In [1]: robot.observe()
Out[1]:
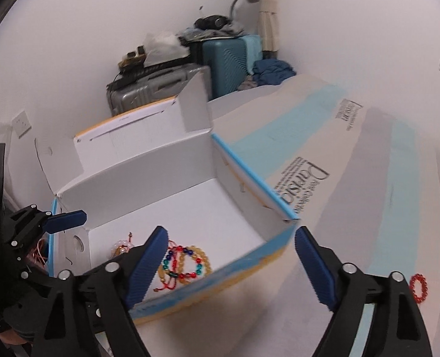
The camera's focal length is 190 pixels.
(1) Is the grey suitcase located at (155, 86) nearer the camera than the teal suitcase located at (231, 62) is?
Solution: Yes.
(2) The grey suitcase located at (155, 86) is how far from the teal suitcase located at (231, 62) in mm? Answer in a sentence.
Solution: The segment joining the teal suitcase located at (231, 62) and the grey suitcase located at (155, 86) has a length of 411 millimetres.
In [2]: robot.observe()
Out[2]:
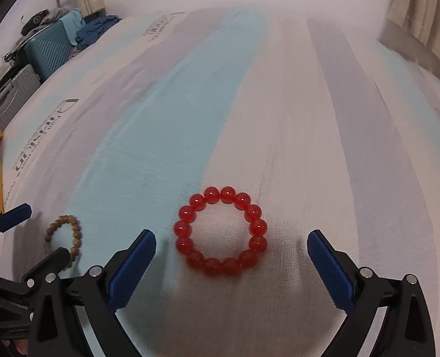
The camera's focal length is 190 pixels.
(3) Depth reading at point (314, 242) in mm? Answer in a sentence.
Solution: Along the camera's viewing axis, point (314, 242) is 103 millimetres out.
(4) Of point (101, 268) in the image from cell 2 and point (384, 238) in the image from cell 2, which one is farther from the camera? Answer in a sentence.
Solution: Of point (384, 238) in the image from cell 2 and point (101, 268) in the image from cell 2, the one with the larger depth is point (384, 238) in the image from cell 2.
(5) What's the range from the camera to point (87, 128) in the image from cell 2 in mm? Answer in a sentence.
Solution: Measured from the camera, point (87, 128) in the image from cell 2 is 225 millimetres away.
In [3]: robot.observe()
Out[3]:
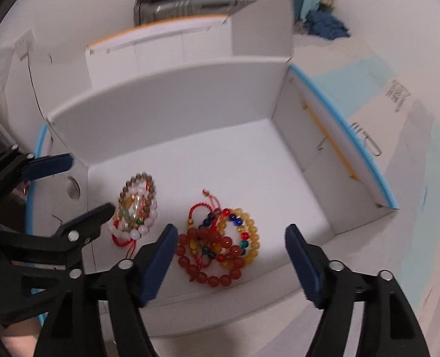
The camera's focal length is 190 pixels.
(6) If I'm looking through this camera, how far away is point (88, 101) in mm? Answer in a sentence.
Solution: The z-distance from the camera to point (88, 101) is 170 millimetres.
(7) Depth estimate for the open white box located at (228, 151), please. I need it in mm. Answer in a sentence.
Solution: In this image, the depth of the open white box located at (228, 151) is roughly 278 millimetres.
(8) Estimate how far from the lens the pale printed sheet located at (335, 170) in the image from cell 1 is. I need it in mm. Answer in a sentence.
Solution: Relative to the camera, the pale printed sheet located at (335, 170) in the image from cell 1 sits at a depth of 442 millimetres.
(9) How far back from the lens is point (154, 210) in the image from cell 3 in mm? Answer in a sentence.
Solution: Point (154, 210) in the image from cell 3 is at a depth of 228 millimetres.
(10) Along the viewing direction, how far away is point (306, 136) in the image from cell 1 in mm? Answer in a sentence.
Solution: From where the picture was taken, point (306, 136) in the image from cell 1 is about 556 millimetres away.
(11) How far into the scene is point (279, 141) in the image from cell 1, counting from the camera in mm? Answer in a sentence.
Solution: From the lens, point (279, 141) in the image from cell 1 is about 539 millimetres away.
